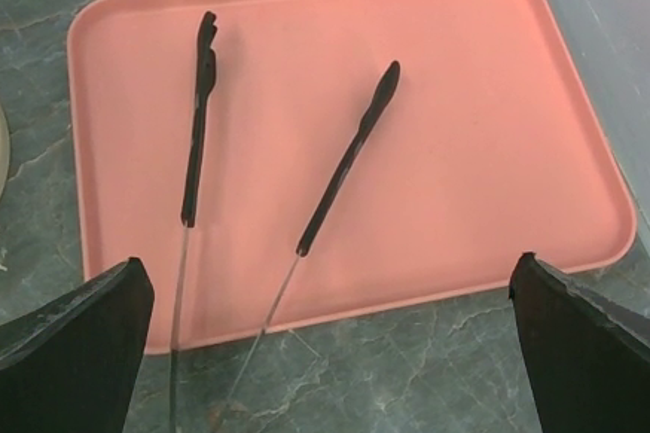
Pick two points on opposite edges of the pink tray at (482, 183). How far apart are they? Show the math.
Real span ≈ 30.8 cm
Edges: (77, 186), (583, 87)
Span in the image = √((583 - 77)² + (186 - 87)²) = 516 px
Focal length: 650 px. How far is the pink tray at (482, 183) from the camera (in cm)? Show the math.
Distance from the camera = focal length × real span / span in the image = 650 × 30.8 / 516 = 38.8 cm
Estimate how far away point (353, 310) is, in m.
0.340
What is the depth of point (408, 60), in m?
0.409
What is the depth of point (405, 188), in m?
0.372
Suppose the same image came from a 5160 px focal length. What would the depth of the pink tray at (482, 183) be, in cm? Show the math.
Distance from the camera = focal length × real span / span in the image = 5160 × 30.8 / 516 = 308.0 cm
